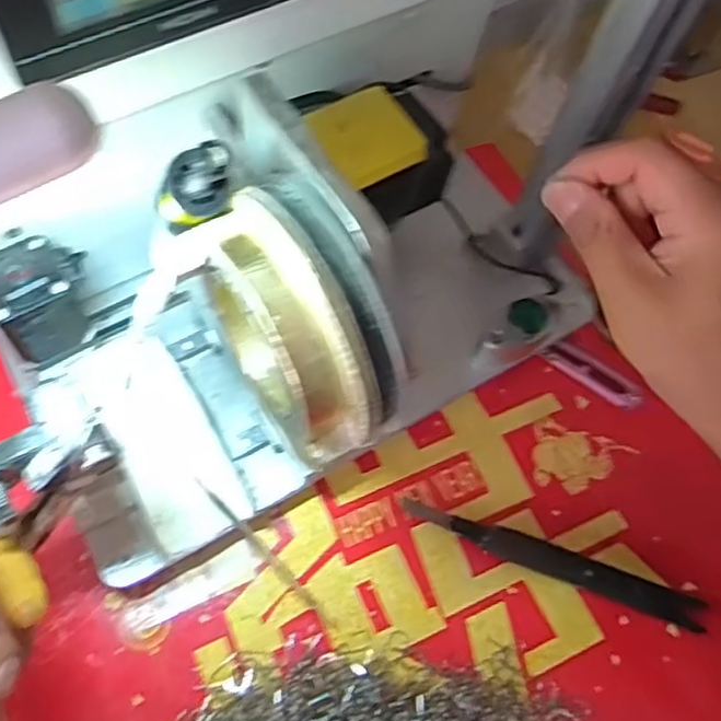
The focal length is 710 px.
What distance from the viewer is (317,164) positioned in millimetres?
270

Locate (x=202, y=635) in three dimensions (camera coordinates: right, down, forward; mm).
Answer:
(-86, 148, 387)

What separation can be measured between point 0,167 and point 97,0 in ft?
0.35

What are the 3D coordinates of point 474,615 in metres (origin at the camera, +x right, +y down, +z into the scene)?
(0.063, 0.142, 0.409)

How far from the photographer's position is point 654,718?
0.40m

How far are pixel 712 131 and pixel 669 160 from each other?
1.155 ft

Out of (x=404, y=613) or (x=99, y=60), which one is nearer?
(x=99, y=60)

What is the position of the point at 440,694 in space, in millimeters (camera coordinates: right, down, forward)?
(41, 174, 383)

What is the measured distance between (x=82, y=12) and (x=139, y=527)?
25.5 cm

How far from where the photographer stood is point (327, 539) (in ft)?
1.36

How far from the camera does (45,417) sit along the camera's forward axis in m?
0.30

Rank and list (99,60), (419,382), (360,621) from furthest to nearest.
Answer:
(419,382) > (360,621) > (99,60)

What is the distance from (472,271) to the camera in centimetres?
46.8

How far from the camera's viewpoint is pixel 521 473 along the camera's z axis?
0.45 meters

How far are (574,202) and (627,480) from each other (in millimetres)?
204

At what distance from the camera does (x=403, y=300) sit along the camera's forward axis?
0.45 meters

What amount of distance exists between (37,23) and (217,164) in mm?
76

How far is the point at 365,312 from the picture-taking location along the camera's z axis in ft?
0.86

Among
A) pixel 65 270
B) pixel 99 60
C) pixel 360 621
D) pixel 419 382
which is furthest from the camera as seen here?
pixel 419 382

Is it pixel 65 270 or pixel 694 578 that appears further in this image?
pixel 694 578

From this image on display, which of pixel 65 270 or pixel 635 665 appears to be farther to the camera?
pixel 635 665

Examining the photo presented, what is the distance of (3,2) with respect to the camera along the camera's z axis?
21.9 cm

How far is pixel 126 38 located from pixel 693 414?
0.943 ft
